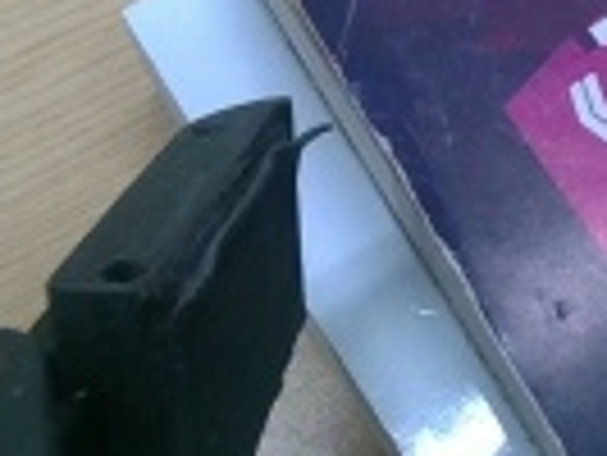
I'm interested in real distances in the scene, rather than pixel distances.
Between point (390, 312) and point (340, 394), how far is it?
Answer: That's roughly 2.2 centimeters.
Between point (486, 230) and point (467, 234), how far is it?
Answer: That's roughly 0.2 centimeters.
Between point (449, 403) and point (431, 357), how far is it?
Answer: That's roughly 0.6 centimeters.
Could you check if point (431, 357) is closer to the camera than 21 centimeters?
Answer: yes
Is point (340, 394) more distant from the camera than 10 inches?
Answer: no
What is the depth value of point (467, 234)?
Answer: It's roughly 11.0 centimeters from the lens.
